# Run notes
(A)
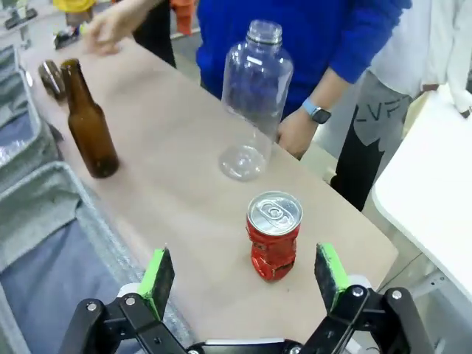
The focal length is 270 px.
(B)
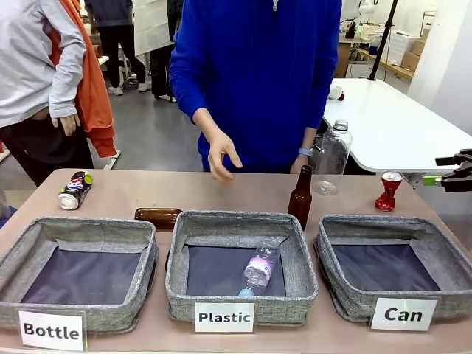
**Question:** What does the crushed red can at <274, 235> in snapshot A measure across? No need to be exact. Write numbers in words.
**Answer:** Five centimetres

